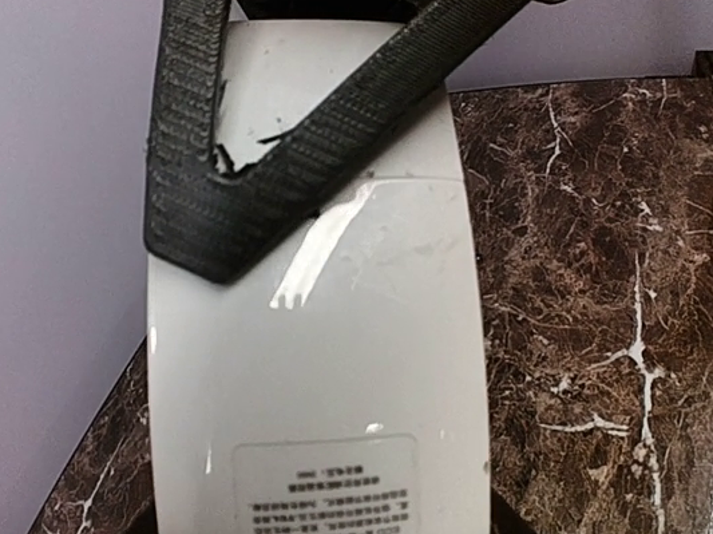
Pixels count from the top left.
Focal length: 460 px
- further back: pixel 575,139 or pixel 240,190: pixel 575,139
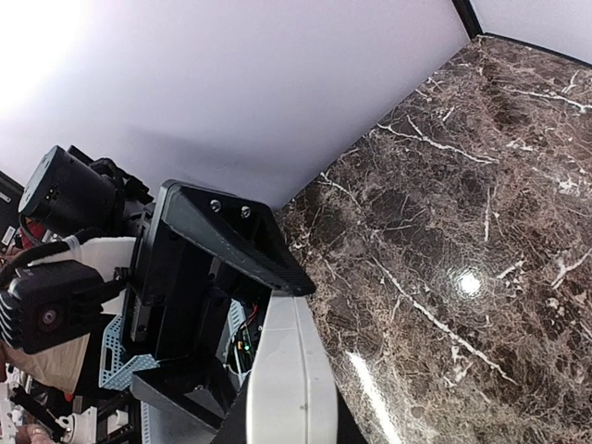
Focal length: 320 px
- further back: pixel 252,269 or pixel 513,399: pixel 513,399
